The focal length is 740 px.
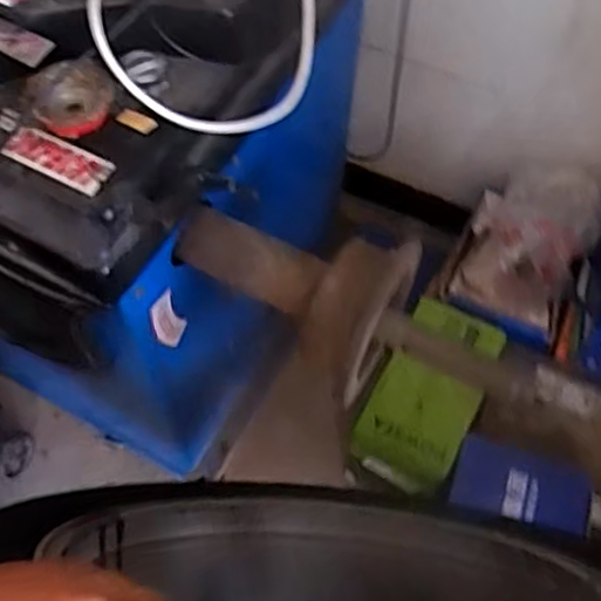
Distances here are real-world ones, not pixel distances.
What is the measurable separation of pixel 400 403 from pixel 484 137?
1.567ft

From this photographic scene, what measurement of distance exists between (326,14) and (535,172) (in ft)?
1.801

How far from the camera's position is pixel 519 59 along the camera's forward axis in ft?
3.603

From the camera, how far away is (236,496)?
0.904 m

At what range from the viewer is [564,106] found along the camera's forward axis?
1.119 m

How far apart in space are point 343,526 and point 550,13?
75.3 cm

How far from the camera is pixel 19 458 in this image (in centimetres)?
123.8

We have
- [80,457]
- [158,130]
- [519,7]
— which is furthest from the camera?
[80,457]

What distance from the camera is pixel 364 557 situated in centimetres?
86.9

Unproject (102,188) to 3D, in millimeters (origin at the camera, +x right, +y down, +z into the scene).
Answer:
(-170, -100, 643)

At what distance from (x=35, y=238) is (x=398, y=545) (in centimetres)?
51.8

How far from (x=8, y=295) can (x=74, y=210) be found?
0.252 metres

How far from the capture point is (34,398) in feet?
4.319

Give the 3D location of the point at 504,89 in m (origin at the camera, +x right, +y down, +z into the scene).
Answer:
(0.328, -0.341, 1.146)

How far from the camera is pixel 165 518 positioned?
0.833 meters

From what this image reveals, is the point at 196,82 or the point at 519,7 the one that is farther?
the point at 519,7

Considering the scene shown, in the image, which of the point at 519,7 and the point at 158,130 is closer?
the point at 158,130

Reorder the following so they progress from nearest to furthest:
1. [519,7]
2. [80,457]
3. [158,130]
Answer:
[158,130], [519,7], [80,457]

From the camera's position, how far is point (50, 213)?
25.43 inches

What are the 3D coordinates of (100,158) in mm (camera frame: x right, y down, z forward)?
(-176, -128, 653)

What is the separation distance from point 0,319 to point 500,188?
2.681 ft

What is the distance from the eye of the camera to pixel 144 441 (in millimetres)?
1219
